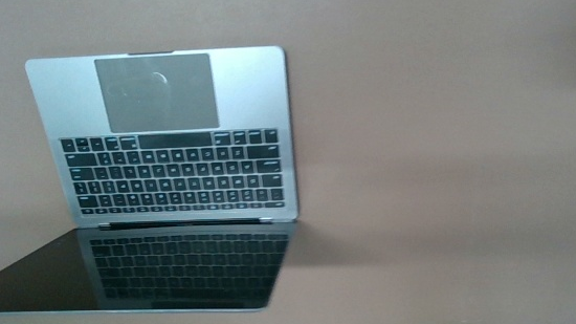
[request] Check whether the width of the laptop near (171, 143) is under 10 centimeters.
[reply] no
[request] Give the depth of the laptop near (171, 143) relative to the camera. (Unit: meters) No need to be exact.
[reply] 0.50
